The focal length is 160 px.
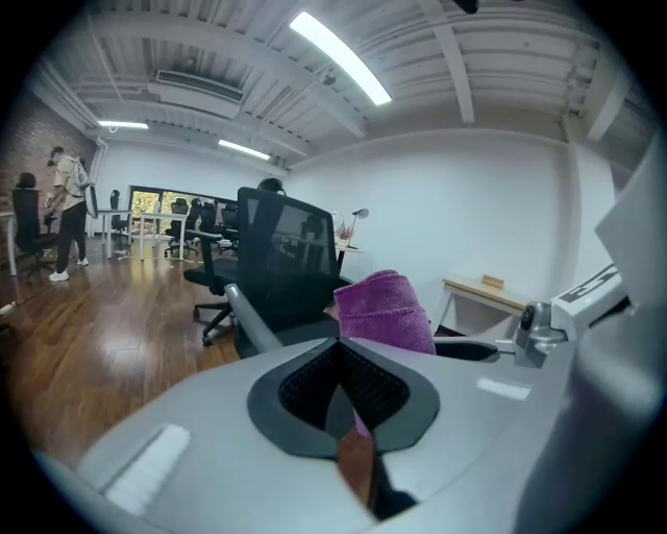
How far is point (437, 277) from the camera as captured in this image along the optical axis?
1740mm

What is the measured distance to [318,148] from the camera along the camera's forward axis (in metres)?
3.176

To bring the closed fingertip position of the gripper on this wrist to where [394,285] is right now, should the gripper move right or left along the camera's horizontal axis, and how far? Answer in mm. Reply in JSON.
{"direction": "right", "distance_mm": 44}

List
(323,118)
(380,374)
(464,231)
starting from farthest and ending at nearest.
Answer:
(323,118)
(464,231)
(380,374)

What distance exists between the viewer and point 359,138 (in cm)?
237.2

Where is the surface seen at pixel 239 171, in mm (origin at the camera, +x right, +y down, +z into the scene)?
(-2715, -2594, 3771)

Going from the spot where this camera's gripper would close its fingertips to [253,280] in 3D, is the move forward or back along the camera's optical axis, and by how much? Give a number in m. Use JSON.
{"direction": "forward", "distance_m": 0.363}

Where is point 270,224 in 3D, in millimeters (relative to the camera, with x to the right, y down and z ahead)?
(-233, -136, 549)

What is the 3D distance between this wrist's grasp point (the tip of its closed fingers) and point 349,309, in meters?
0.037

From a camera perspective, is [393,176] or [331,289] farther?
[393,176]

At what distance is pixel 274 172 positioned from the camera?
4.122m

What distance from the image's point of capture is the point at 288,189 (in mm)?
4239

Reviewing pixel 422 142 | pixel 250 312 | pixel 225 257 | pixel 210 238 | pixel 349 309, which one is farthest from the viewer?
pixel 225 257

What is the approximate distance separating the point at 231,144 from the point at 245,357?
3.922 metres

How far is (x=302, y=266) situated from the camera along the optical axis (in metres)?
0.649

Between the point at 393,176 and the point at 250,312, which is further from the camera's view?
the point at 393,176

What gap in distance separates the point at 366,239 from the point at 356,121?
6.497 ft

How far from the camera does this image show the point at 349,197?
271.9cm

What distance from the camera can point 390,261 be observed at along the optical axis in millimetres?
2186

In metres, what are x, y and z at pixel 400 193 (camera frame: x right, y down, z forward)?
(0.965, -0.985, 2.069)

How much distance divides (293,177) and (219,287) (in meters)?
4.096

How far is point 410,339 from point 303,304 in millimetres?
613

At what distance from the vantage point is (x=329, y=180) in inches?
120.96

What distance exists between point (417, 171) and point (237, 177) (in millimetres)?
4545

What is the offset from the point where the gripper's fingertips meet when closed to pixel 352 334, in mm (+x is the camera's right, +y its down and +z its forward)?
(10, 14, 28)

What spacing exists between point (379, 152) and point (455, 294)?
2397 mm

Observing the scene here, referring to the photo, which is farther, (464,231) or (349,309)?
(464,231)
